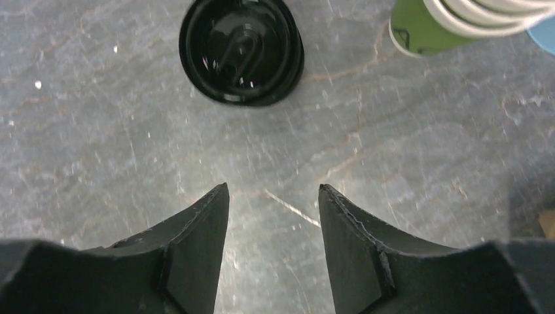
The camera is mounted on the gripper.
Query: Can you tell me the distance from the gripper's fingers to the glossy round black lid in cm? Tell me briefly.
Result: 13.4 centimetres away.
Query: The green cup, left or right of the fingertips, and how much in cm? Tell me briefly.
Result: 11.6 centimetres to the right or so.
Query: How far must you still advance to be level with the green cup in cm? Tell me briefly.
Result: 13.3 centimetres.
